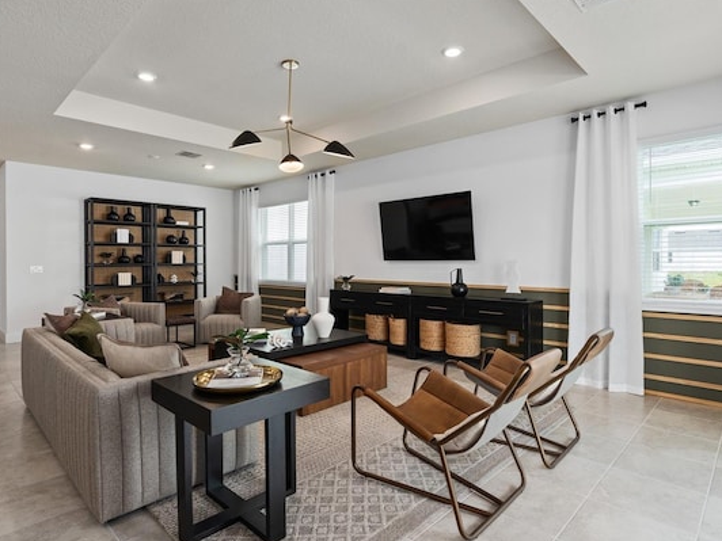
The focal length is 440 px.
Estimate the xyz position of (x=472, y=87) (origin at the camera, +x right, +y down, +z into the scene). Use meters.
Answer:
(1.06, -1.73, 4.21)

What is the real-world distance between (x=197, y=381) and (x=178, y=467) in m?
0.37

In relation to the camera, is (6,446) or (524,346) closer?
(6,446)

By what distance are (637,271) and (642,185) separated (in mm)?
813

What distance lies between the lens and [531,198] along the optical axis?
4.72 metres

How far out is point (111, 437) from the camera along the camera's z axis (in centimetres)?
202

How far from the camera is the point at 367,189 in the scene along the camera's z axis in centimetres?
635

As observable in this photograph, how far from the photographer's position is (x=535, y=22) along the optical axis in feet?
10.6

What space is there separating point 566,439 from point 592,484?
0.59 meters

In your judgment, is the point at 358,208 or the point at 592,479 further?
the point at 358,208

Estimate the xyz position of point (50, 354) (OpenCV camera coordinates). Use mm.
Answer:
(-1884, 511, 2688)

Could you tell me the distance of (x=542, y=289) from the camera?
183 inches

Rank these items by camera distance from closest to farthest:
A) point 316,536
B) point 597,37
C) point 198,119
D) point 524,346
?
point 316,536 < point 597,37 < point 524,346 < point 198,119

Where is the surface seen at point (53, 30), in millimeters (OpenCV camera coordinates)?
(-1921, -1501, 2770)

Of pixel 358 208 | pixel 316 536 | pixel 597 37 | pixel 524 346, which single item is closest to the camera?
pixel 316 536

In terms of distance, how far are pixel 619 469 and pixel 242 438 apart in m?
2.19

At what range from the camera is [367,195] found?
6351 mm

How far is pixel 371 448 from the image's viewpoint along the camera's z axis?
2.85 meters

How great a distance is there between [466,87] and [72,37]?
3.20 metres

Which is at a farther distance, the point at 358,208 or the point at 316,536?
the point at 358,208

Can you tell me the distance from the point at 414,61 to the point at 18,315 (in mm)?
6490

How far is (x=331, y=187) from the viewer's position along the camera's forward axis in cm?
675

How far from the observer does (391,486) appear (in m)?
2.37
